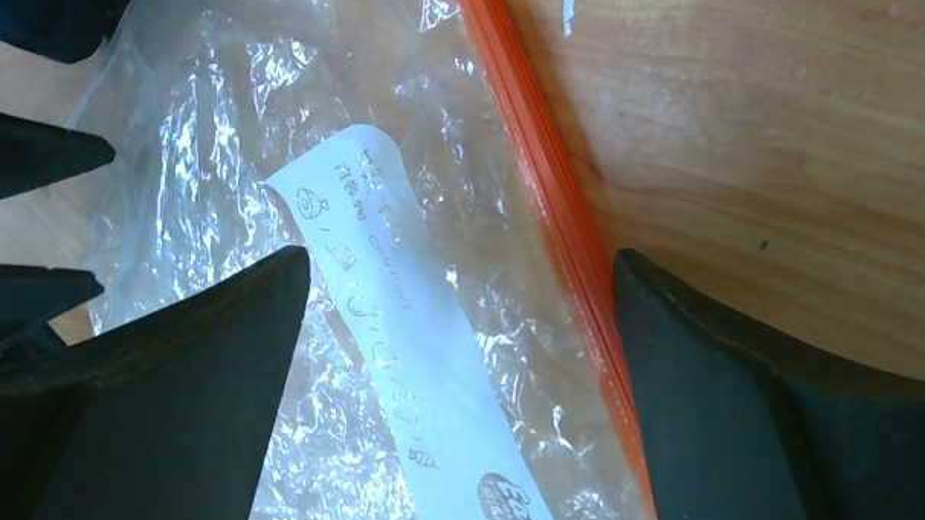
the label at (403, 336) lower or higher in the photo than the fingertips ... lower
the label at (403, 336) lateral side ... left
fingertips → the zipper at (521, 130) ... 4cm
